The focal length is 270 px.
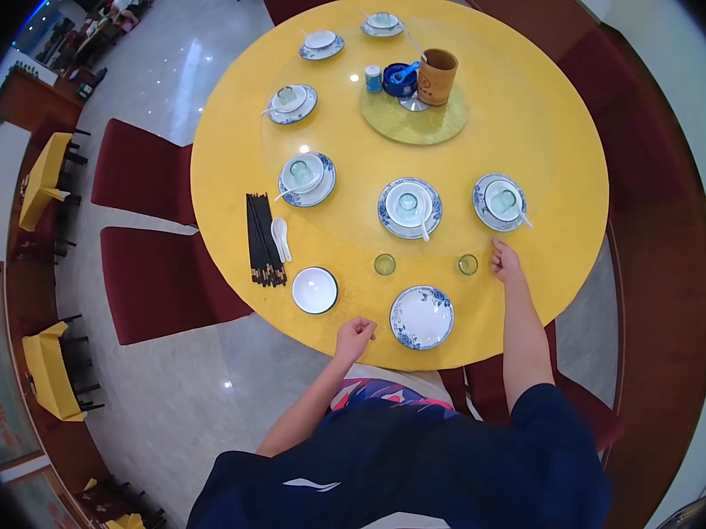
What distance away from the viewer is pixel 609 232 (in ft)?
4.048

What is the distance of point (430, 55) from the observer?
530mm

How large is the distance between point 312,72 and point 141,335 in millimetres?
1051

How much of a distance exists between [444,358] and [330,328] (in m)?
0.322

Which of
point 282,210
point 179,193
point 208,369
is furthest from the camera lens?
point 208,369

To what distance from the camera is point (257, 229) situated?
75.0 cm

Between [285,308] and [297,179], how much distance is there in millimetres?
349

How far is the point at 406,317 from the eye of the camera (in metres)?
0.671

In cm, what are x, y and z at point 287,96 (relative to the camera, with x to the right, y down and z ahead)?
(-20.4, -51.2, 69.5)

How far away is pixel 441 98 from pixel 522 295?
59.0 cm

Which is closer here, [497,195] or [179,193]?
[497,195]

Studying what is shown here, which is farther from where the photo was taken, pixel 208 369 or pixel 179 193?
pixel 208 369

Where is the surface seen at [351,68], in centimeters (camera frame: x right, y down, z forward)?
(-1.1, -66.0, 73.8)

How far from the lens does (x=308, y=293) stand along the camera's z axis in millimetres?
668

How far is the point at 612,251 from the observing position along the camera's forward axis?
1257 mm

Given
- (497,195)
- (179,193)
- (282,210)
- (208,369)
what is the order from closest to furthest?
(497,195) → (282,210) → (179,193) → (208,369)

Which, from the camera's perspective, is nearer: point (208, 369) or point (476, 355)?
point (476, 355)

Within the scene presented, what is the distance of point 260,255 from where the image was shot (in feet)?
2.433

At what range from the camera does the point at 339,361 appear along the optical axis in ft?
1.708

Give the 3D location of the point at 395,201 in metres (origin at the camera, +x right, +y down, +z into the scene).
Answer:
(0.104, -0.155, 0.646)

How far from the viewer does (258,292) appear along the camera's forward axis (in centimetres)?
74.1

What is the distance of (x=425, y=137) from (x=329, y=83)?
1.229 feet

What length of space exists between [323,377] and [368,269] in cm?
31.3
